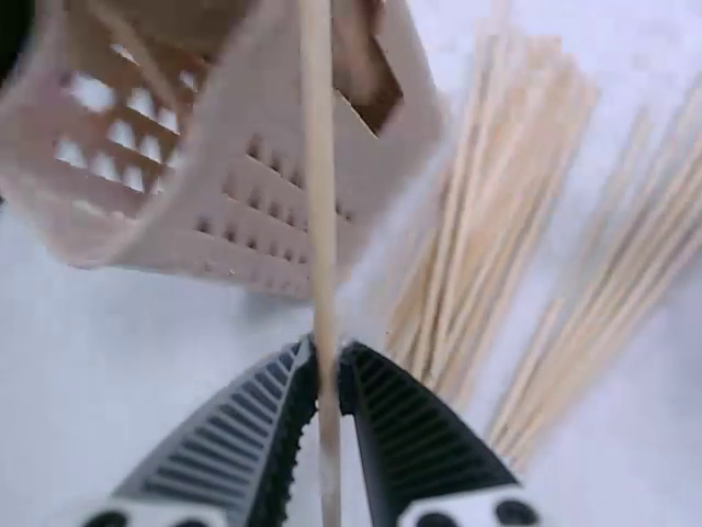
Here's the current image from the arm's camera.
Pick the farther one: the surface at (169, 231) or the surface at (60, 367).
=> the surface at (60, 367)
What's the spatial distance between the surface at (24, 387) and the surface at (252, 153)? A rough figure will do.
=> about 30cm
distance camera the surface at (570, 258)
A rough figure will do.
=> about 24cm
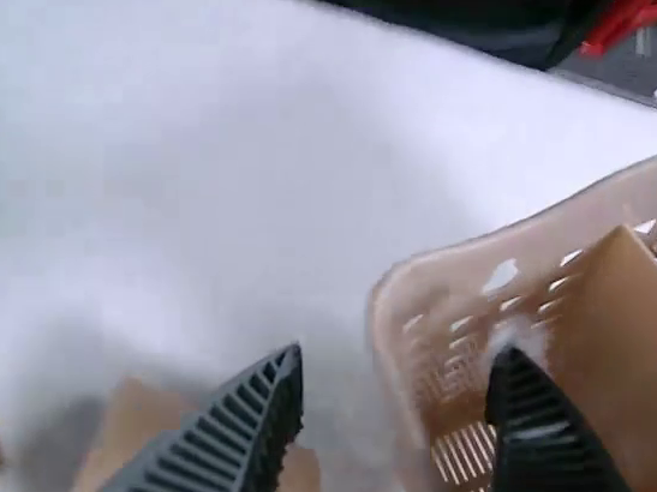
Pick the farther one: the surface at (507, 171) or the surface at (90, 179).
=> the surface at (507, 171)
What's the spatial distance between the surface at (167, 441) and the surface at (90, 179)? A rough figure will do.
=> about 19cm
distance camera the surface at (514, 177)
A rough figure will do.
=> about 31cm
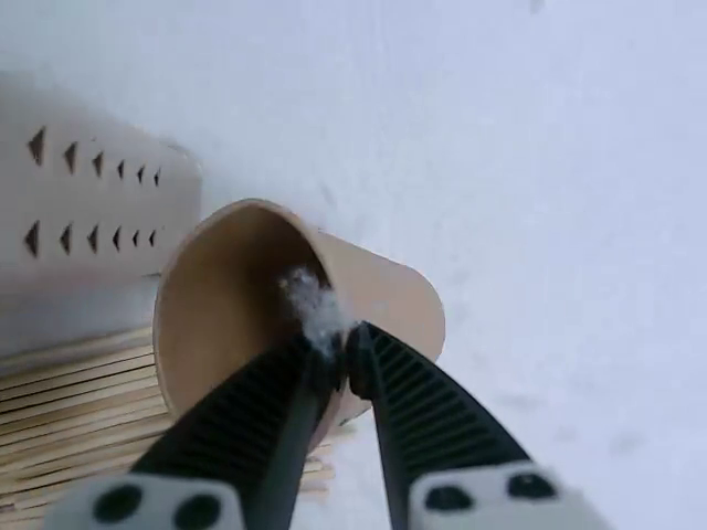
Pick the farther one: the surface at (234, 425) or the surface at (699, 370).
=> the surface at (699, 370)
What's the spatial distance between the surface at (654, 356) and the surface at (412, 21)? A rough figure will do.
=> about 21cm
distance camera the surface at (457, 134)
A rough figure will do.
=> about 26cm
